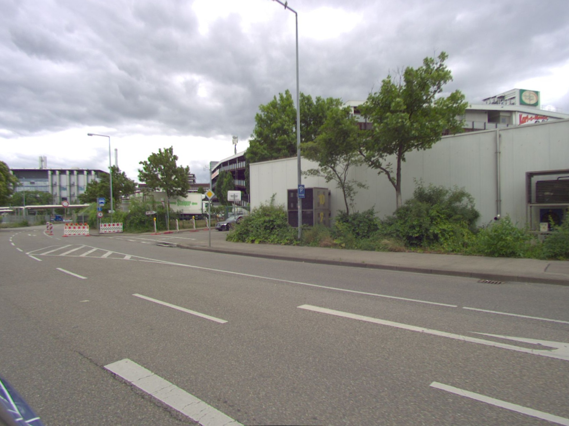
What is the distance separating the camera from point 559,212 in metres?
12.3

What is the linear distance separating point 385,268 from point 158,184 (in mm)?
33105

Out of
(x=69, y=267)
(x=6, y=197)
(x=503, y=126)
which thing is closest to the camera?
(x=69, y=267)

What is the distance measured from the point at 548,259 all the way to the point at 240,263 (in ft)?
29.7

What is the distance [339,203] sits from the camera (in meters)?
18.8

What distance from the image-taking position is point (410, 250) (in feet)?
42.7

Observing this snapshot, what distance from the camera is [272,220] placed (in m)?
19.4

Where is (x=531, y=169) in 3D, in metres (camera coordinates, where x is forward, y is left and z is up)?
(12.04, -8.41, 1.44)

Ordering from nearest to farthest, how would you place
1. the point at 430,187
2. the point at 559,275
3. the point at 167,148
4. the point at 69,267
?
the point at 559,275 → the point at 69,267 → the point at 430,187 → the point at 167,148

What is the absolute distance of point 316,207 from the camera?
1792 centimetres

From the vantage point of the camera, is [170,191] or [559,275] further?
[170,191]

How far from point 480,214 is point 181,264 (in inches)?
465

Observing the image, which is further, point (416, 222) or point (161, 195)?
point (161, 195)

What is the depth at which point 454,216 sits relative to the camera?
14018mm

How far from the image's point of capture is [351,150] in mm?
15184

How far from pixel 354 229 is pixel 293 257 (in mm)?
3911

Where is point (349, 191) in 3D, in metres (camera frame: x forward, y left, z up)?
(18.36, -3.36, 1.09)

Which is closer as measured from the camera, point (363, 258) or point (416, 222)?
point (363, 258)

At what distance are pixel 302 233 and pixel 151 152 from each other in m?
29.3

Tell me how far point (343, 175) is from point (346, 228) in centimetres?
439

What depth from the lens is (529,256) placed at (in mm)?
10489

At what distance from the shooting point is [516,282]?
317 inches

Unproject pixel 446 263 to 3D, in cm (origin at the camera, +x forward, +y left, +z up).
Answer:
(1019, -465, -141)
